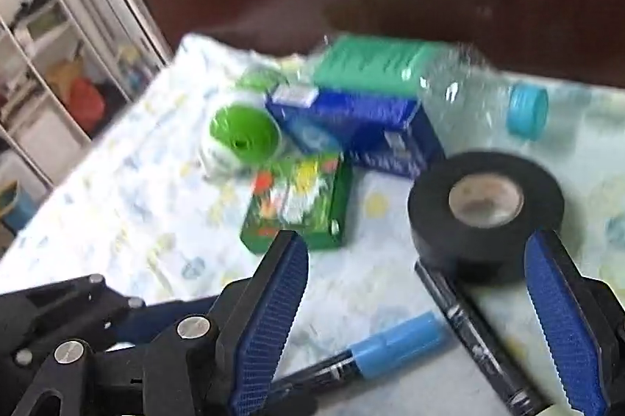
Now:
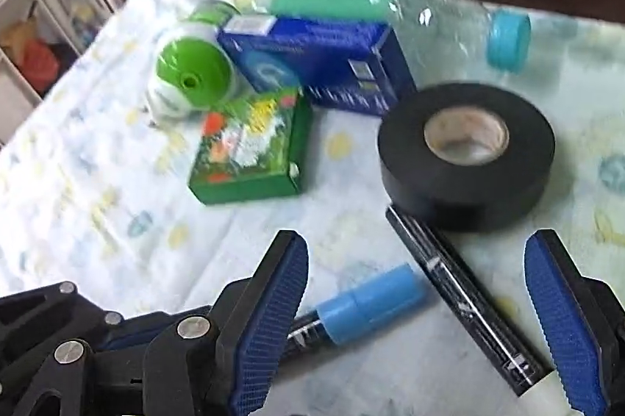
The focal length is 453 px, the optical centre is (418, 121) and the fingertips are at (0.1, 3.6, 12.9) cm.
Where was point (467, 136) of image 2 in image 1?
[487, 199]
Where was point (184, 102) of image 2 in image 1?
[235, 160]
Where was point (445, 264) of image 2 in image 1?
[464, 312]
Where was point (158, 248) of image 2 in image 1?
[210, 290]
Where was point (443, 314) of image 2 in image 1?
[461, 355]
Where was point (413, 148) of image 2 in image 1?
[438, 211]
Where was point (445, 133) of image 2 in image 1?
[467, 197]
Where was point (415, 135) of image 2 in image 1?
[441, 200]
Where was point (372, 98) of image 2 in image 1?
[405, 163]
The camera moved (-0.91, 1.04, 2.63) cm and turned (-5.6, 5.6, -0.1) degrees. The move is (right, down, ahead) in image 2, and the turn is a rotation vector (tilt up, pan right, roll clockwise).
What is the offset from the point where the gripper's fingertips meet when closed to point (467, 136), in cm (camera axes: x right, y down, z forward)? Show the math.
In image 1: (487, 199)
Lens distortion: small
Without the rotation = (487, 199) rotated by (5.6, -5.6, 0.1) degrees = (442, 154)
Disparity in x = 442 - 467 = -25 px
Pixels from centre = 442 - 418 = 24 px
Depth = (focal length · move right - pixels from centre · move ahead) / disparity = (453 · (-0.91) - 24 · 2.63) / (-25) = (-412.23 - 63.12) / (-25) = -475.35 / (-25) = 19.0 cm
Right of the camera = (x - centre x) · depth / focal length = (467 - 418) · 19.0 / 453 = 2.1 cm
Down from the camera = (y - centre y) · depth / focal length = (136 - 121) · 19.0 / 453 = 0.6 cm
Offset = (right, down, depth) - fingertips = (2.1, 0.6, 19.0) - (0.1, 3.6, 12.9) = (2.0, -3.0, 6.1) cm
Between the fingers? no
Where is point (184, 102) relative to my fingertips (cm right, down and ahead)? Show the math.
In image 1: (235, 160)
Lens distortion: too large to triangulate
Depth ≈ 25.5 cm
Right of the camera ≈ -14.6 cm
Down from the camera ≈ -1.2 cm
Offset = (right, down, depth) - fingertips = (-14.6, -1.2, 25.5) - (0.1, 3.6, 12.9) = (-14.7, -4.8, 12.6) cm
Between the fingers? no
